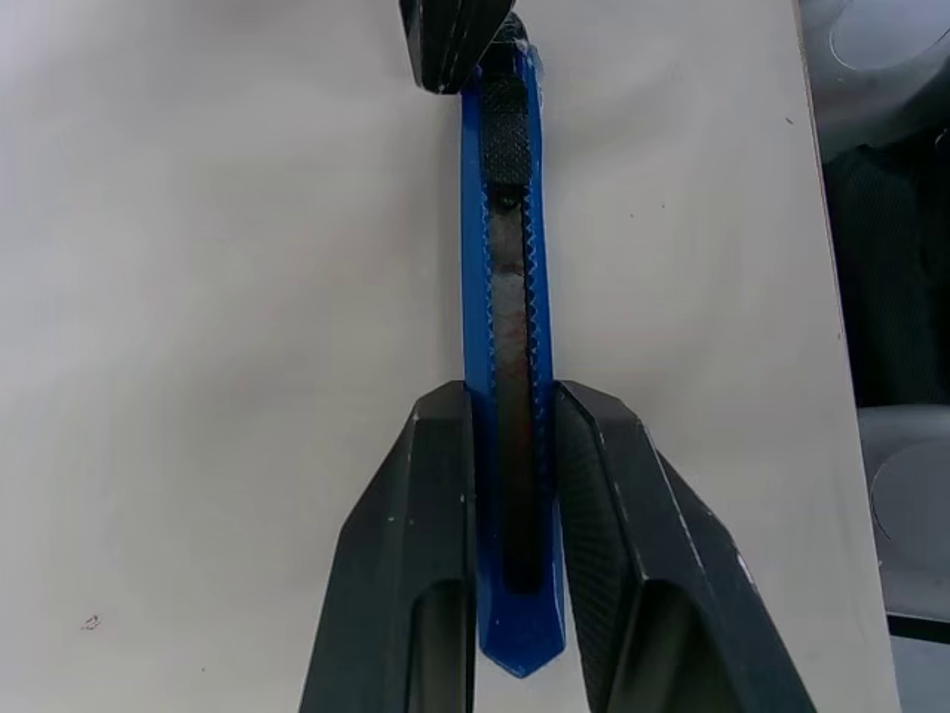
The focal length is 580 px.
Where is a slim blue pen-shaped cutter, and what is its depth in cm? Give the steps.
Pixel: (505, 297)
Edge pixels: (463, 347), (549, 343)
Apparent size = √((549 - 463)² + (347 - 343)²) = 86 px
True size ≈ 1.4 cm
Distance = focal length × true size / apparent size = 580 × 1.4 / 86 = 9.4 cm
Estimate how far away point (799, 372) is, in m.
0.113
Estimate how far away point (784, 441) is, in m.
0.110
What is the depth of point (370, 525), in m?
0.067
